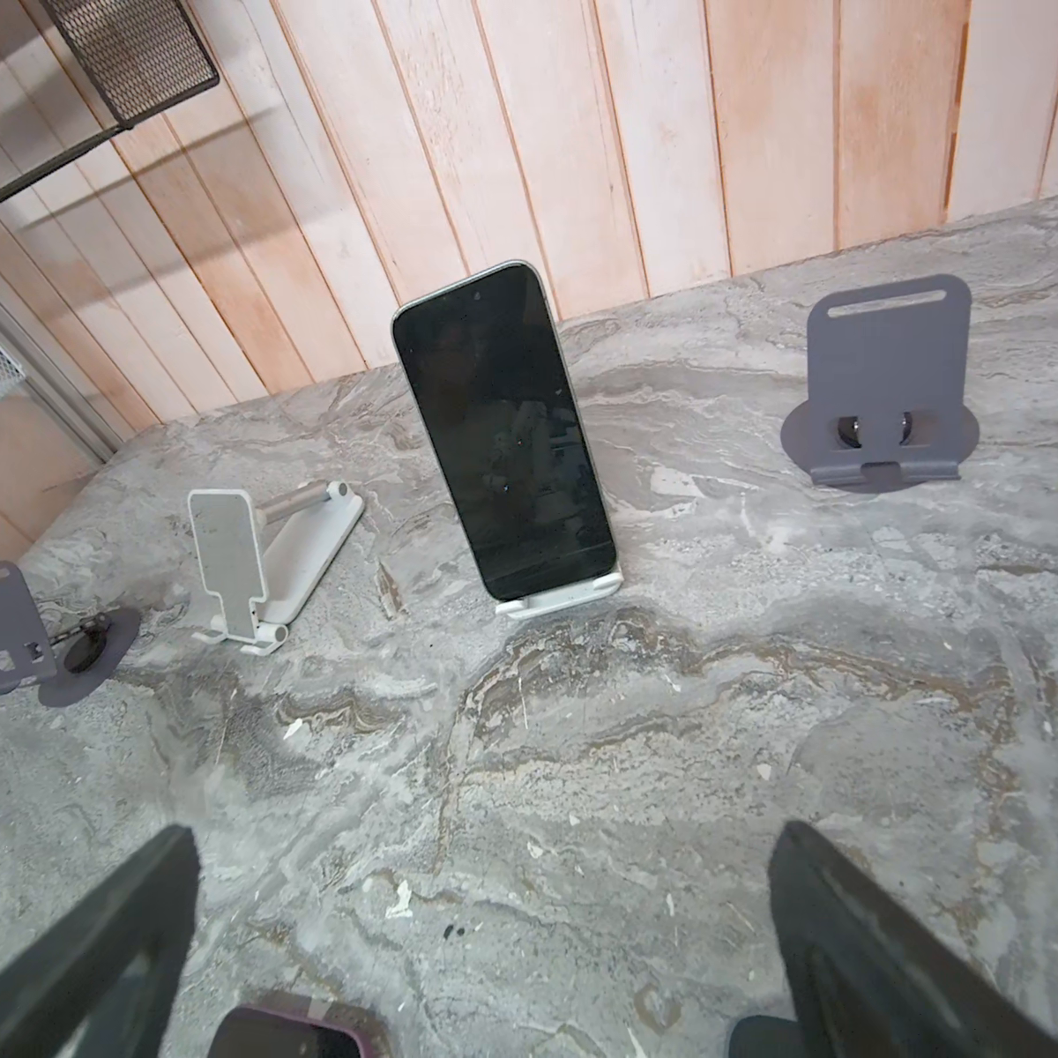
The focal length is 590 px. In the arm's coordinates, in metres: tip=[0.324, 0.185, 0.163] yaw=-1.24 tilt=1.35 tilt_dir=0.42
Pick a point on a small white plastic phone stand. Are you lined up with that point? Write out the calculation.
Small white plastic phone stand: at (261, 582)
Where the gripper would land, going straight down: (662, 1052)
Offset right in the image ≈ -0.189 m
Offset up in the image ≈ 0.221 m
Image right, in the arm's axes = (cos(yaw), sin(yaw)) = (cos(-1.24), sin(-1.24)) = (0.325, -0.946)
Image up, in the arm's axes = (-sin(yaw), cos(yaw)) = (0.946, 0.325)
Move = offset right × image right + offset up × image up = -0.189 × (0.325, -0.946) + 0.221 × (0.946, 0.325) = (0.148, 0.251) m
Goal = tip + move = (0.324, 0.185) + (0.148, 0.251) = (0.472, 0.436) m
Distance to move = √(0.148² + 0.251²) = 0.291 m
Lined up (within 0.02 m)? 0.291 ≥ 0.02, so no
